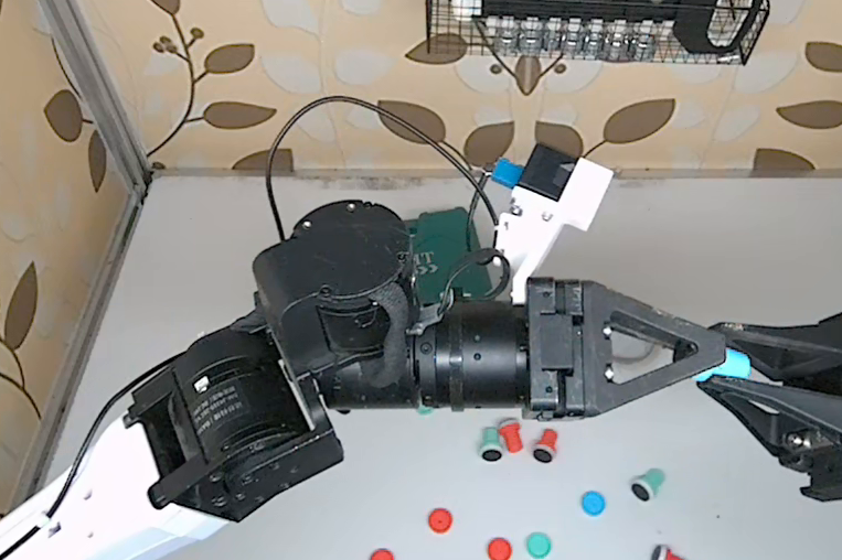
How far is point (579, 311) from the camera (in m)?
0.398
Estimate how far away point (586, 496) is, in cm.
91.1
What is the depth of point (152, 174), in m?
1.253
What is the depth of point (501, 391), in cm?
40.7
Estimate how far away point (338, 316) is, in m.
0.356
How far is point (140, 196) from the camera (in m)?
1.248
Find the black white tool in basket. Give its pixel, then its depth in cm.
(715, 1), 85.3 cm
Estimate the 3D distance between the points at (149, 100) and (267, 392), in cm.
90.2
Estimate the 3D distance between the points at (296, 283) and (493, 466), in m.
0.642
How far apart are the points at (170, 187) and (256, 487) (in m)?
0.959
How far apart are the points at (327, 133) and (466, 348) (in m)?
0.862
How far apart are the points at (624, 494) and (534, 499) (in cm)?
10.1
